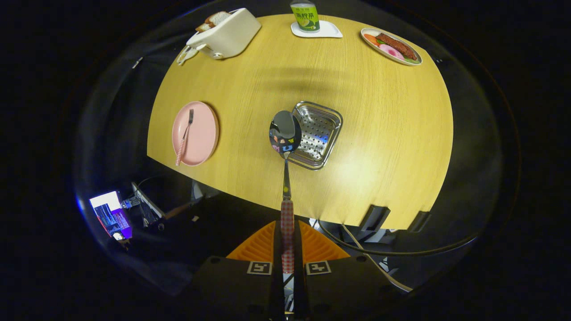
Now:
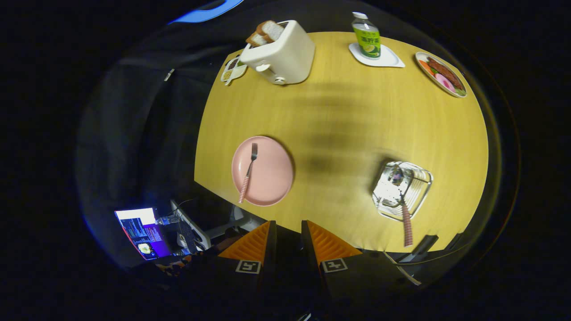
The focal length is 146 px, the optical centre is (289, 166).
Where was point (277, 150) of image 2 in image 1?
[207, 113]
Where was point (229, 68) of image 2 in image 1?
[186, 51]
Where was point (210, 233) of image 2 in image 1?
[169, 213]
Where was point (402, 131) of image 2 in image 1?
[324, 88]
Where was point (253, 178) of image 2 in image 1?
[189, 141]
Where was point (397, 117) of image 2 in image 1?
[320, 76]
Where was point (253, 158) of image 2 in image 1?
[190, 122]
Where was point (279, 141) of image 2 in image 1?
[210, 104]
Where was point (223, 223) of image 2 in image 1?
[183, 203]
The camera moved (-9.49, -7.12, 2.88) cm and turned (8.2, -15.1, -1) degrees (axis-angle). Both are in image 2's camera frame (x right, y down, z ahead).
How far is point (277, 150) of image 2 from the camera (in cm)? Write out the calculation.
In image 1: (207, 113)
Lens distortion: too large to triangulate
Depth ≈ 38.3 cm
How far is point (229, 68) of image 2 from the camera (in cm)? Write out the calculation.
In image 1: (186, 51)
Lens distortion: too large to triangulate
Depth ≈ 47.9 cm
